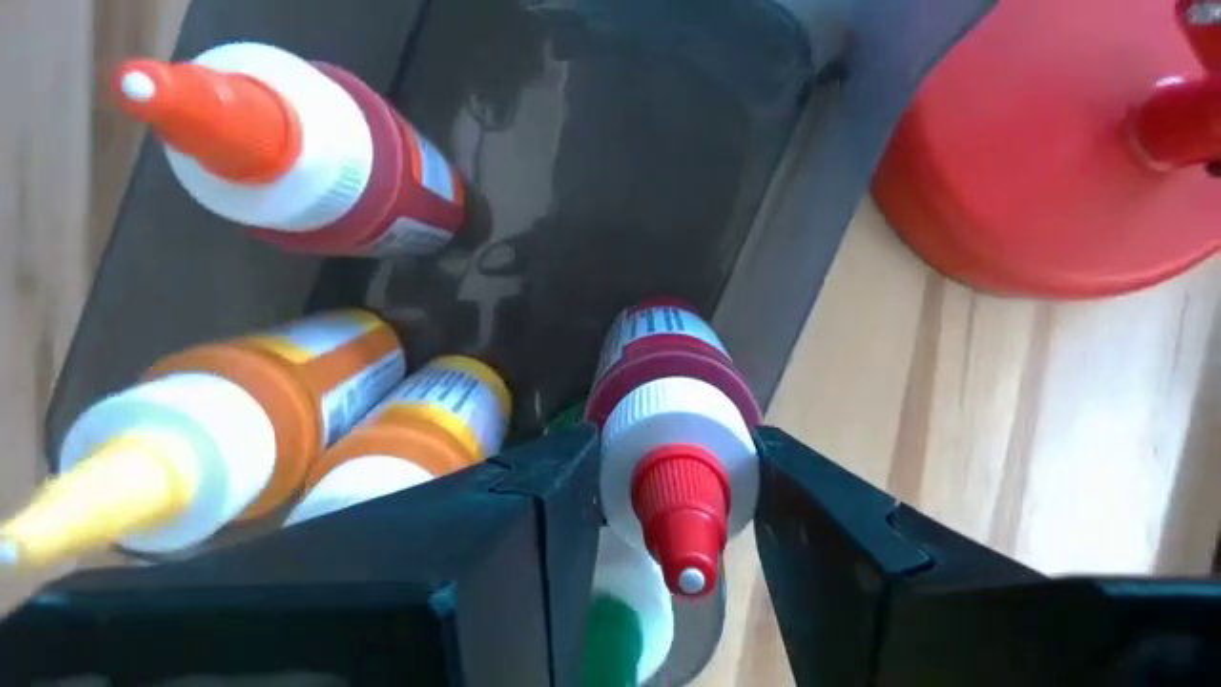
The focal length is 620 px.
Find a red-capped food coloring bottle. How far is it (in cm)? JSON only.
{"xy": [672, 409], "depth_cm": 9.5}
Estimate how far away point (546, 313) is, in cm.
19.7
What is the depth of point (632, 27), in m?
0.190
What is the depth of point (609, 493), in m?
0.097
